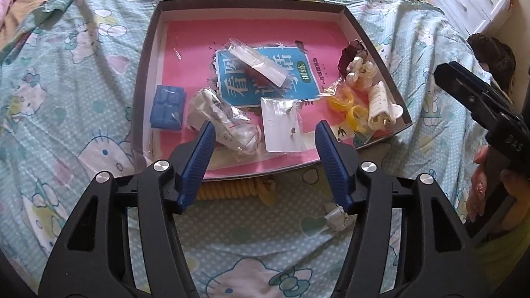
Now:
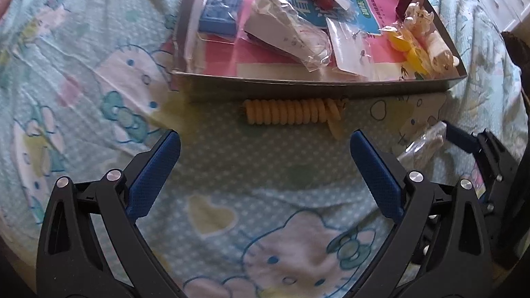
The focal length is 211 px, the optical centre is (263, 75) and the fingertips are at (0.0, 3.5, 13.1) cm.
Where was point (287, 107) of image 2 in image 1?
[224, 188]
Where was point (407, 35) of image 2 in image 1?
[346, 95]
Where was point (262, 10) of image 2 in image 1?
[198, 109]
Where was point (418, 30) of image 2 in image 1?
[361, 85]
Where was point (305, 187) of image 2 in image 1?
[246, 242]
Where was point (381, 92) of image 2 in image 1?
[308, 166]
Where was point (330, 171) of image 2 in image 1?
[265, 230]
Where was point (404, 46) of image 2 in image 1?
[342, 108]
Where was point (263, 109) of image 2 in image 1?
[206, 191]
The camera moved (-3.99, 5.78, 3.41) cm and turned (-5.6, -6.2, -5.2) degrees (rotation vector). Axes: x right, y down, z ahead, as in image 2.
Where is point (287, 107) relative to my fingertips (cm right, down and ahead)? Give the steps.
Same point in image 1: (224, 188)
Lens distortion: too large to triangulate
Estimated depth ≈ 13.8 cm
Right of the camera = (x − centre x) × depth / focal length = (287 − 263) × 13.8 / 211 = 1.6 cm
Down from the camera = (y − centre y) × depth / focal length = (107 − 75) × 13.8 / 211 = 2.1 cm
From the fingertips = (right, down, depth) − fingertips = (1.6, 2.1, 13.8) − (0.0, 3.5, 13.1) = (1.6, -1.4, 0.7) cm
Is that point where the fingertips would close? maybe
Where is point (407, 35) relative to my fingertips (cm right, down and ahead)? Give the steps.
Same point in image 1: (346, 95)
Lens distortion: too large to triangulate
Estimated depth ≈ 19.7 cm
Right of the camera ≈ 16.4 cm
Down from the camera ≈ -4.6 cm
From the fingertips = (right, down, depth) − fingertips = (16.4, -4.6, 19.7) − (0.0, 3.5, 13.1) = (16.4, -8.1, 6.6) cm
Is that point where the fingertips would close? no
